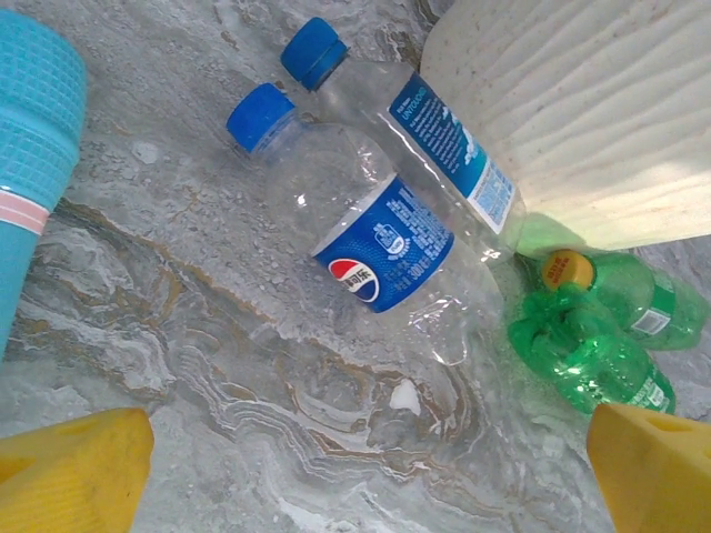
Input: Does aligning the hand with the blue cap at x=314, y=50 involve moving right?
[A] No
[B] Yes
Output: A
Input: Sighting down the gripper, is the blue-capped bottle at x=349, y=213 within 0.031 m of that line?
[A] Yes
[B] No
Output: A
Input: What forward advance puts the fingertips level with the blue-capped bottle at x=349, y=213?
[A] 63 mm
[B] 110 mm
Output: B
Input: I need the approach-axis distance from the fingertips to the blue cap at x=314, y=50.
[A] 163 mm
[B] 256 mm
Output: A
